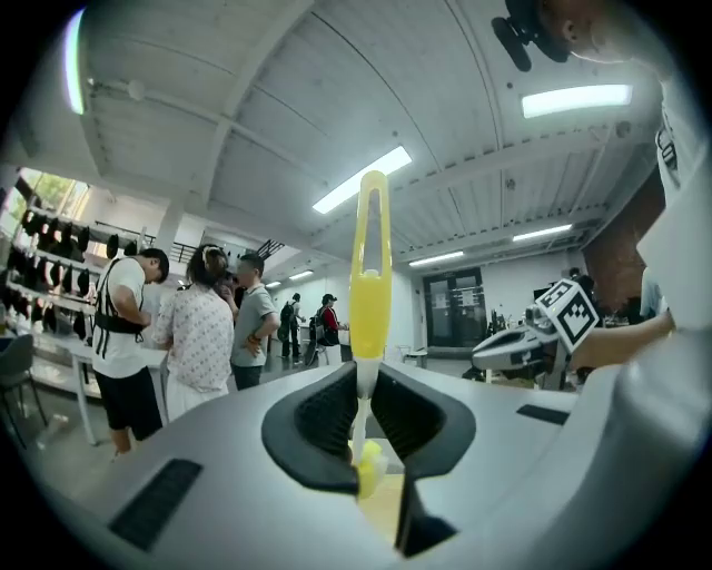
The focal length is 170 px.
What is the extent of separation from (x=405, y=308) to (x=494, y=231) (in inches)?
106.58

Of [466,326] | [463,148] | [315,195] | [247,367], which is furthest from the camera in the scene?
[466,326]

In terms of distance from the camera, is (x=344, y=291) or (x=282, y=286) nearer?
(x=344, y=291)

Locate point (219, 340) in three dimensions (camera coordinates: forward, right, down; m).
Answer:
(0.656, -0.675, 0.287)

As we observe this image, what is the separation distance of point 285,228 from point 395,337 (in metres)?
3.191

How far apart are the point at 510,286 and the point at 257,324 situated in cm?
542.5

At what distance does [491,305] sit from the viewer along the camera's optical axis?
3862 millimetres

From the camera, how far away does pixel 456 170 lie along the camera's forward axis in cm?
160.4

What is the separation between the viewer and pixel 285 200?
89.59 inches

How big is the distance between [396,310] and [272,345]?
3456 millimetres

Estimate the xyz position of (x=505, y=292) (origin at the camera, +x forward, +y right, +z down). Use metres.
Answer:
(3.661, 3.948, 0.298)

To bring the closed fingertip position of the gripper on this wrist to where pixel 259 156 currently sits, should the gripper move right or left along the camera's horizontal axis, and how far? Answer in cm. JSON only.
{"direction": "left", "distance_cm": 112.8}

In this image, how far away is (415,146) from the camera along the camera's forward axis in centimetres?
143.5

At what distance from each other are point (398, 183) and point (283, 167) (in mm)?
1465

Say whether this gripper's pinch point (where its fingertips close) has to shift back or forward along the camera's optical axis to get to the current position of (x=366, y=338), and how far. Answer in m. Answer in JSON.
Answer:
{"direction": "back", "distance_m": 0.027}

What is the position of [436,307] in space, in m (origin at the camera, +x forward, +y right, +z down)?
(4.720, 2.333, 0.797)

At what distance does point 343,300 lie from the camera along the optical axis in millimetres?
4134

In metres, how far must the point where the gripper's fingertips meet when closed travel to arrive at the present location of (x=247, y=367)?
1.433

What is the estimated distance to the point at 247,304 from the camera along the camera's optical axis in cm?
114.7

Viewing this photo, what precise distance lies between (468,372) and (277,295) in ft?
17.694

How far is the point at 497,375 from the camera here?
4.497ft

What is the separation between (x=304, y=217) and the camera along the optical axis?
2735 millimetres

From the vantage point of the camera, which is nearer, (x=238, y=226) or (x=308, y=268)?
(x=238, y=226)

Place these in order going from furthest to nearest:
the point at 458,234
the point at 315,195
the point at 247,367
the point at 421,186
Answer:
the point at 458,234 → the point at 315,195 → the point at 421,186 → the point at 247,367

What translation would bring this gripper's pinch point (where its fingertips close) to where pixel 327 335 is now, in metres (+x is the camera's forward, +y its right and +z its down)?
(2.592, -0.523, 0.858)

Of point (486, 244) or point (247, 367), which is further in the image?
point (486, 244)

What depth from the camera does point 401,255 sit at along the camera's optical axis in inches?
167.33
